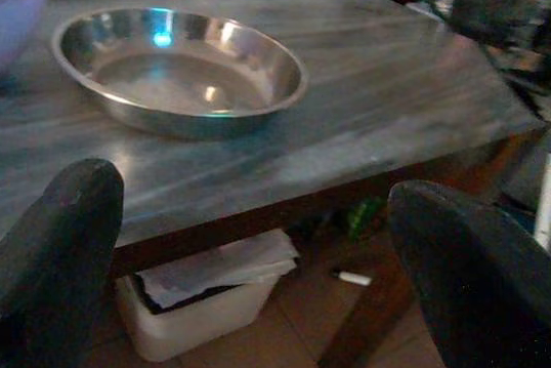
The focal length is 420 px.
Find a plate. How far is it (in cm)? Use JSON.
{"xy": [178, 69], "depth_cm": 29.1}
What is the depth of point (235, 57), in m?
0.31
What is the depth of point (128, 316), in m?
0.78
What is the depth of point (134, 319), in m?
0.75
